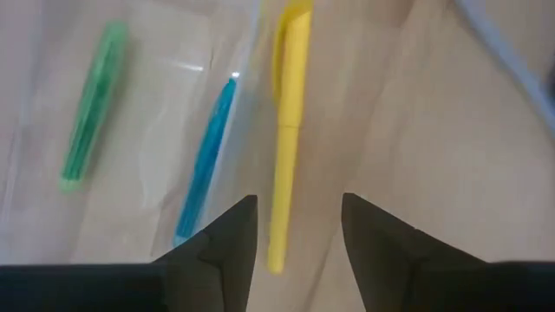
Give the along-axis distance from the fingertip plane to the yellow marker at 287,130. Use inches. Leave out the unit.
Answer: 1.2
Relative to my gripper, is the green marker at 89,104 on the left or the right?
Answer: left
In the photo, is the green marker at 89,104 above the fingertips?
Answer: yes
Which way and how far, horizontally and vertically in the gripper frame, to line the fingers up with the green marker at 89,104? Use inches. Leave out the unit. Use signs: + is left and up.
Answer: [+4.1, +1.2]
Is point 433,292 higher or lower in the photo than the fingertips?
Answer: lower
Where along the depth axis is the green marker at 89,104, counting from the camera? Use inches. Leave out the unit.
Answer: 5.6
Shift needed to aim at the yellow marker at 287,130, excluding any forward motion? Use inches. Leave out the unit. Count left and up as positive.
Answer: [+0.2, +0.9]
